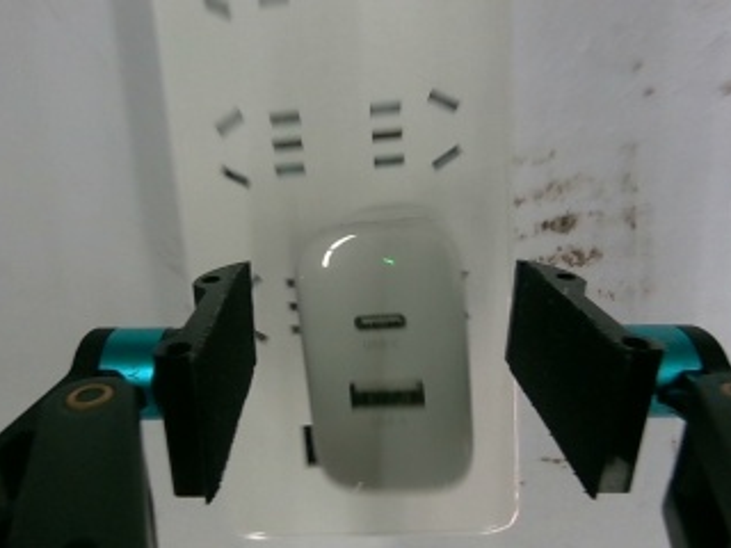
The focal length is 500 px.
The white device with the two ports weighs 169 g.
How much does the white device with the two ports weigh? The white device with the two ports weighs 169 g.
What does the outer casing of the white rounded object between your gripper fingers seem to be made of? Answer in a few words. Smooth, glossy plastic
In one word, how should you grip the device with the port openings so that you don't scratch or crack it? Gently
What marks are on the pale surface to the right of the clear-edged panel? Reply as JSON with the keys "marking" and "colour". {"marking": "scattered smudges and specks", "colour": "brown"}
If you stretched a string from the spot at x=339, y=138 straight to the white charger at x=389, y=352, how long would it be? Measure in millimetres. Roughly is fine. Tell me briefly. About 55 millimeters, straight-line.
